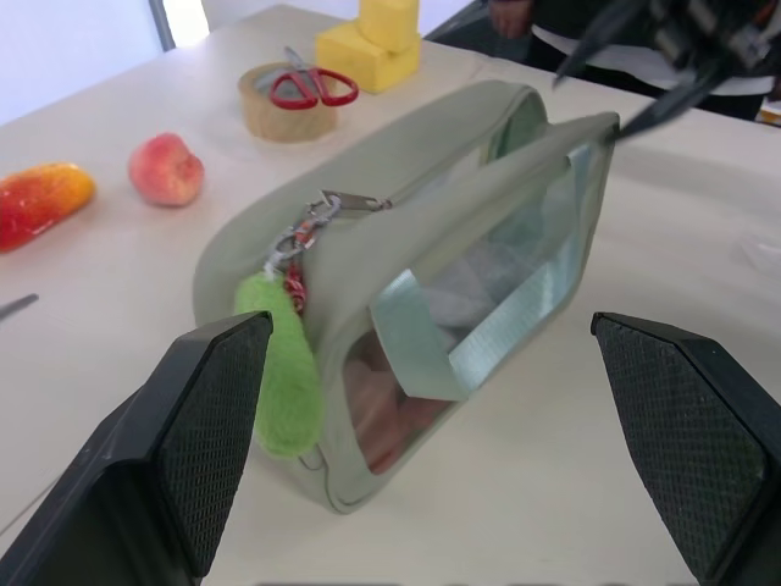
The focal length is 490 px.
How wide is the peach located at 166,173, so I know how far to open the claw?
0.056 metres
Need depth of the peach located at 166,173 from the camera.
0.401 metres
